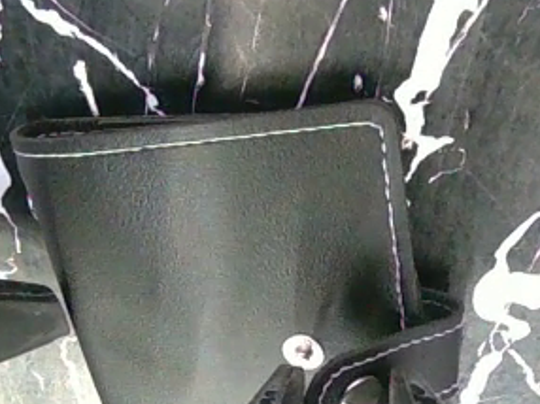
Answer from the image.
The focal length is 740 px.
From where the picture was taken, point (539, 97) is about five inches away.
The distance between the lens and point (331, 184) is six inches.
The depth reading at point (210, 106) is six inches.
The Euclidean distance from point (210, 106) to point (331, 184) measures one inch.
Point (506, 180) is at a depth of six inches.
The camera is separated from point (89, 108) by six inches.
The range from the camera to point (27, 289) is six inches.
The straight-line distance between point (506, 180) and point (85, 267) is three inches.
